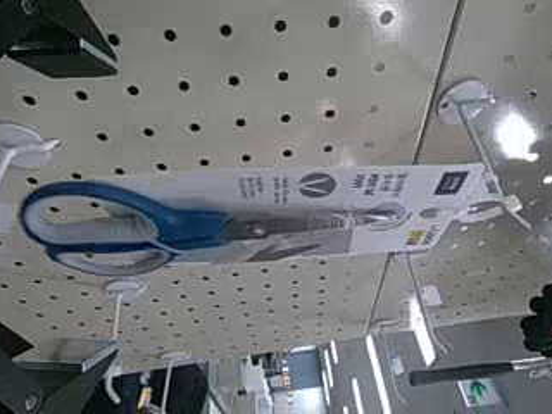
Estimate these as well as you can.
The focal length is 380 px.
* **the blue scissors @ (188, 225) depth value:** 16.2 cm
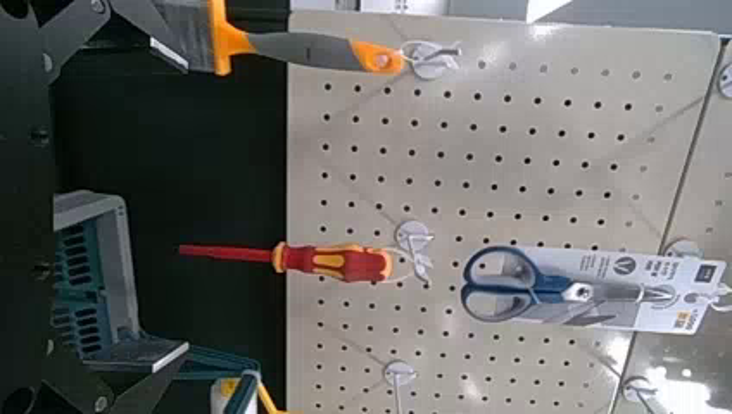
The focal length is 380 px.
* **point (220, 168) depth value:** 40.3 cm
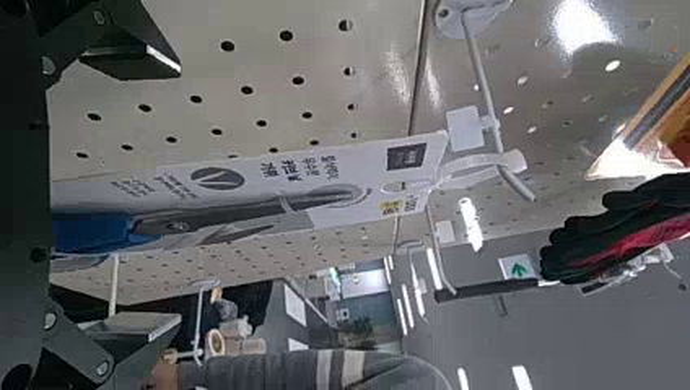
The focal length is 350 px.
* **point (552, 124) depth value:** 27.3 cm
